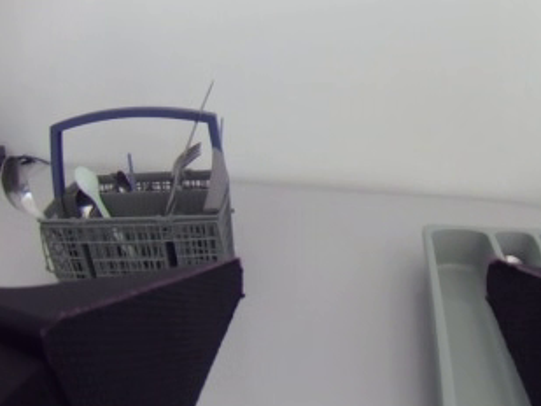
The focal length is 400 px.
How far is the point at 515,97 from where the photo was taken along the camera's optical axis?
62.3 centimetres

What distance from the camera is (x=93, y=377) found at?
54 millimetres

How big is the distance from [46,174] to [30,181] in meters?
0.06

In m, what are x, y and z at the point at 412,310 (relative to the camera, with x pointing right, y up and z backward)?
(0.155, -0.125, -0.419)

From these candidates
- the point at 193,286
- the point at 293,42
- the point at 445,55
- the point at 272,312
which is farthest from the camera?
the point at 293,42

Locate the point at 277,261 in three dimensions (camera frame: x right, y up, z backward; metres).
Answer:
(0.008, -0.080, -0.542)

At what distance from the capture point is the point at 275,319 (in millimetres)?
427

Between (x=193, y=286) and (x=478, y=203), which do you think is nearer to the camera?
(x=193, y=286)

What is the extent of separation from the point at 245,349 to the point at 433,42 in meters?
0.60

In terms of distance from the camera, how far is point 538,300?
0.07 metres

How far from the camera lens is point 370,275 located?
49.4cm

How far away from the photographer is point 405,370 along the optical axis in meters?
0.34

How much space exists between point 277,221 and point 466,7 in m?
0.51

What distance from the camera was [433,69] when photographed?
25.79 inches

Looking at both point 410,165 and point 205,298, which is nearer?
point 205,298

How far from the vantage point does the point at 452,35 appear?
0.62m

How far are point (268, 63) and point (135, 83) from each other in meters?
0.33
